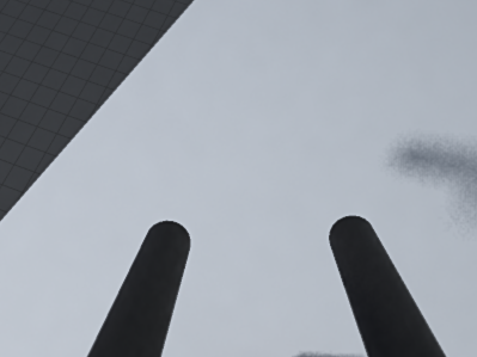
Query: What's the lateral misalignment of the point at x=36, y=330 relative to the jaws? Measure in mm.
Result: 102 millimeters to the left.
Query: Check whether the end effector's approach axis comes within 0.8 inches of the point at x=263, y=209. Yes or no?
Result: No.
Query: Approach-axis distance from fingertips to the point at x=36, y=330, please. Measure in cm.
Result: 9.1 centimeters.
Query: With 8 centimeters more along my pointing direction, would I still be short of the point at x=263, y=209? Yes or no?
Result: Yes.
